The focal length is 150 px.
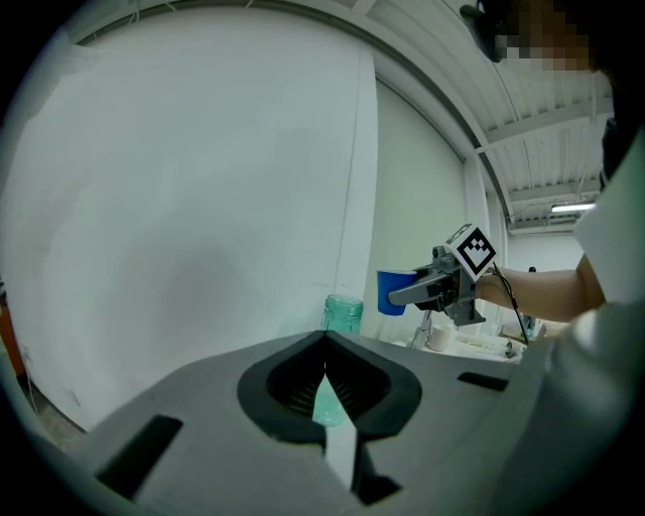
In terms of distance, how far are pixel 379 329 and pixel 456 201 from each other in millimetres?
1303

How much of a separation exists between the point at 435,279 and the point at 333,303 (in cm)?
16.2

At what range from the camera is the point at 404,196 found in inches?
27.27

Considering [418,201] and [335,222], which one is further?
[418,201]

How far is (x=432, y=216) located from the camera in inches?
32.11

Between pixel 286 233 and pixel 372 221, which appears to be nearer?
pixel 286 233

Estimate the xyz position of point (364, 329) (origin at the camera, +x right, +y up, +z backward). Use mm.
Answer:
(166, -290, -565)

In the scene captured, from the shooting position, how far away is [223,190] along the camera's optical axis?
273 millimetres

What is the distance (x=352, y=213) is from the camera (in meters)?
0.393

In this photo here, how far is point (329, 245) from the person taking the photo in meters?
0.367

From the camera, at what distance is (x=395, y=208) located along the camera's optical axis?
0.657 metres

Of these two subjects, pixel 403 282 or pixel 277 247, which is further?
pixel 277 247

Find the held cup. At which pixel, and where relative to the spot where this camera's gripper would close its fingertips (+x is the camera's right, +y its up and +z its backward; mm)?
(387, 281), offset (98, 13, -126)

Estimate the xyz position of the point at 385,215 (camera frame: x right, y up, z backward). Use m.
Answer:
(0.273, 0.183, -0.624)

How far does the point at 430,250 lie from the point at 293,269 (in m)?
0.840

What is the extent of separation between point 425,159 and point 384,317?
3.529ft

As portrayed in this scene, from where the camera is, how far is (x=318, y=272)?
35.7 centimetres

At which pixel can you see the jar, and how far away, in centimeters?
[345, 311], 22.8 centimeters

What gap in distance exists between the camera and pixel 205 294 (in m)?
0.260
